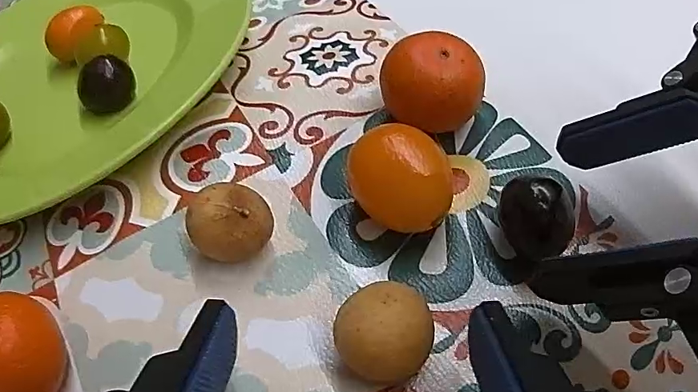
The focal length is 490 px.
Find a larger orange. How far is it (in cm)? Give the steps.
Location: (399, 170)
Edge pixels: (399, 124), (399, 231)
Size in the image = 231 − 124 = 107 px
Real size ≈ 3.5 cm
Depth = focal length × real size / size in the image = 490 × 3.5 / 107 = 16.0 cm
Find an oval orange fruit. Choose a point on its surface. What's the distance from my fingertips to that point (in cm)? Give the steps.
Where the fingertips would meet: pixel (351, 312), depth ≈ 13.1 cm
Oval orange fruit: pixel (430, 75), depth ≈ 17.3 cm
Ahead = object depth − fingertip depth = 17.3 − 13.1 = 4.2 cm
Right of the fingertips ≈ 2.9 cm
Down from the fingertips ≈ -7.4 cm
Distance = √(ahead² + right² + down²) = √(4.2² + 2.9² + (-7.4)²) = 9.0 cm
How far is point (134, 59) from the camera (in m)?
0.23
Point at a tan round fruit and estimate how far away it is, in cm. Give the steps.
Location: (381, 321)
Edge pixels: (340, 356), (429, 311)
Size in the image = √((429 − 340)² + (356 − 311)²) = 100 px
Real size ≈ 2.7 cm
Depth = focal length × real size / size in the image = 490 × 2.7 / 100 = 13.2 cm
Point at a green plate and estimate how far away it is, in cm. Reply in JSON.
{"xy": [181, 7], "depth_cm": 25.4}
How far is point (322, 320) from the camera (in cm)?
15.0
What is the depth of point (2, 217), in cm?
15.6
